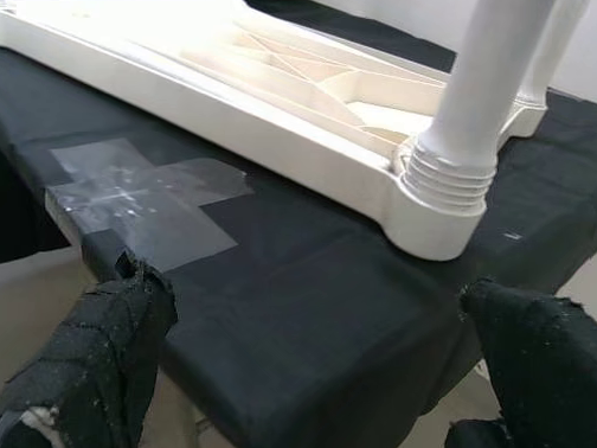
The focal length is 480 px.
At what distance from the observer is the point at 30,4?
454 mm

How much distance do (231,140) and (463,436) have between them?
0.935 feet

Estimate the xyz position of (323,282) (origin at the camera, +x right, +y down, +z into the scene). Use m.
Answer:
(0.013, 0.031, 0.251)

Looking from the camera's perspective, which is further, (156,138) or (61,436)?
(156,138)

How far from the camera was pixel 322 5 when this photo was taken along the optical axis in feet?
3.289

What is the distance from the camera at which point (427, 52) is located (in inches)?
32.00

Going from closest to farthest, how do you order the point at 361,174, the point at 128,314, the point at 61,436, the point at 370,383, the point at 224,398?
1. the point at 61,436
2. the point at 128,314
3. the point at 224,398
4. the point at 370,383
5. the point at 361,174

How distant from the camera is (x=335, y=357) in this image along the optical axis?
21.1 cm

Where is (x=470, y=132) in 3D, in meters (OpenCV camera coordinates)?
(0.090, -0.048, 0.254)

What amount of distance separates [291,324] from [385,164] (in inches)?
5.35

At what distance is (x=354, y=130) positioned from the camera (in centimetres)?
33.7

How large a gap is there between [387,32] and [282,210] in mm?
702

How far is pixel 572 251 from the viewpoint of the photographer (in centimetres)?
41.6

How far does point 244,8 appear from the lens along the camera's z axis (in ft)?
2.042

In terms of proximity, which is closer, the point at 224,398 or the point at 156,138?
the point at 224,398

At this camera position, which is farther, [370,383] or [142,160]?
[142,160]

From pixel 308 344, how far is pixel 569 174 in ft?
1.215

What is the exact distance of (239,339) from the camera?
0.209m

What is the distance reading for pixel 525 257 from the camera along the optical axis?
32.6cm

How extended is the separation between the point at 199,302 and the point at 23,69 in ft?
1.069

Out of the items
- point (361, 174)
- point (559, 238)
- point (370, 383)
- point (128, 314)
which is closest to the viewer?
point (128, 314)

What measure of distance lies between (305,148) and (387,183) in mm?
62

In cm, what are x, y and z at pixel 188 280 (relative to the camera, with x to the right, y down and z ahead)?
(-5.3, 2.8, 23.4)
